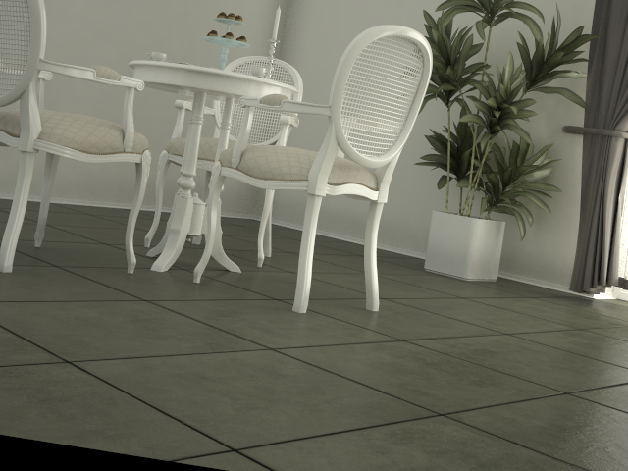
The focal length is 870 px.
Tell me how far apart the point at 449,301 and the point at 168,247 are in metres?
1.28

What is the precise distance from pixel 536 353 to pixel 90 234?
240 cm

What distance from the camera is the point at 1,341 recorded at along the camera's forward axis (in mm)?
2095

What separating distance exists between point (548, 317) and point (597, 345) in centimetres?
59

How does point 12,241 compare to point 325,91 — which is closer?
point 12,241

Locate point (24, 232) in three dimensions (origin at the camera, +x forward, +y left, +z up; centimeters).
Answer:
(412, 135, 2)

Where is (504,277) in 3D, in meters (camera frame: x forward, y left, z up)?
(5.41, -1.18, -0.26)

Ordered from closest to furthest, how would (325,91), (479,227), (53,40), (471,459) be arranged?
(471,459) < (479,227) < (53,40) < (325,91)

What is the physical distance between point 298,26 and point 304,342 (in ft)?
15.4

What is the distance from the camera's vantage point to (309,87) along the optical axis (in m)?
6.73

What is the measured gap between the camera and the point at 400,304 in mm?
3639

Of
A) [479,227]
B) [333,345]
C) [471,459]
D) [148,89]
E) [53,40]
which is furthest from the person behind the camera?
[148,89]

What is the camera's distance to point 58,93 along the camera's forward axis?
5716 mm

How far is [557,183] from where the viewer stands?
519cm

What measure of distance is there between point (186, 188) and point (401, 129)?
960 mm

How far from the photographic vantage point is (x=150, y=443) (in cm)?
157

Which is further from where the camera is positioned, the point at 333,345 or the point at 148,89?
the point at 148,89

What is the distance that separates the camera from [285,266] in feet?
14.2

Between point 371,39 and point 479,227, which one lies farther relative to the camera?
point 479,227

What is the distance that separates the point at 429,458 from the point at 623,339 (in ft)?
7.17

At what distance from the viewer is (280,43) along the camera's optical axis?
275 inches

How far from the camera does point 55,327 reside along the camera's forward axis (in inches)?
91.4

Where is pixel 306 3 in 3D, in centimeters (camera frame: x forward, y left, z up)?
(680, 6, 186)
